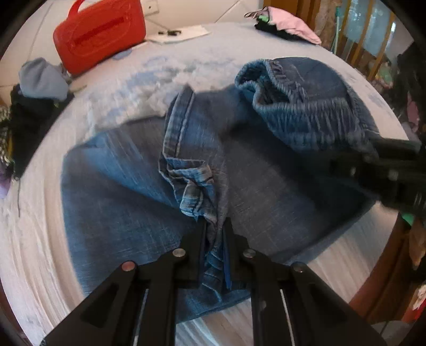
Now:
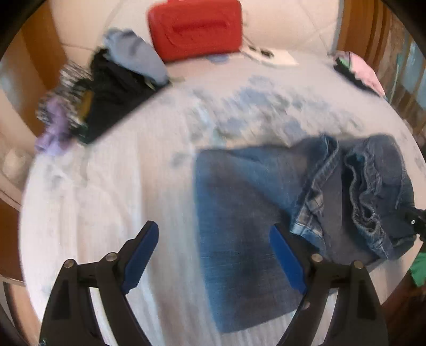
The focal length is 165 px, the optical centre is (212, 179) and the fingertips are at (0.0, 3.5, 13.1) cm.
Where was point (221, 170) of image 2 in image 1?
[76, 167]
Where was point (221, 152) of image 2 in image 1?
[78, 148]
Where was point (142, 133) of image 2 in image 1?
[47, 153]
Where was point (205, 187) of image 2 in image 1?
[62, 189]
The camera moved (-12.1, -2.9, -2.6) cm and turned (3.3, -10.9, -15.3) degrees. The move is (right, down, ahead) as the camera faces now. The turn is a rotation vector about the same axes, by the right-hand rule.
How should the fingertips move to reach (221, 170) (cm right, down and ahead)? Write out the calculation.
In image 1: (76, 167)
Lens distortion: too large to triangulate
Estimated depth ~ 17.2 cm
Right of the camera = (x - centre x) * depth / focal length = (221 - 212) * 17.2 / 165 = 0.9 cm
Down from the camera = (y - centre y) * depth / focal length = (170 - 179) * 17.2 / 165 = -0.9 cm
From the fingertips = (right, down, depth) - fingertips = (0.9, -0.9, 17.2) - (0.0, 3.5, 13.1) = (0.9, -4.4, 4.1) cm
Would the fingertips close on that exact spot? no
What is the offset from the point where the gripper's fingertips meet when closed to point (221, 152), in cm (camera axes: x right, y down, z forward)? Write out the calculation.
In image 1: (78, 148)
Lens distortion: too large to triangulate
Estimated depth ~ 18.4 cm
Right of the camera = (x - centre x) * depth / focal length = (221 - 212) * 18.4 / 165 = 1.0 cm
Down from the camera = (y - centre y) * depth / focal length = (152 - 179) * 18.4 / 165 = -3.0 cm
From the fingertips = (right, down, depth) - fingertips = (1.0, -3.0, 18.4) - (0.0, 3.5, 13.1) = (1.0, -6.5, 5.3) cm
Would the fingertips close on that exact spot? no
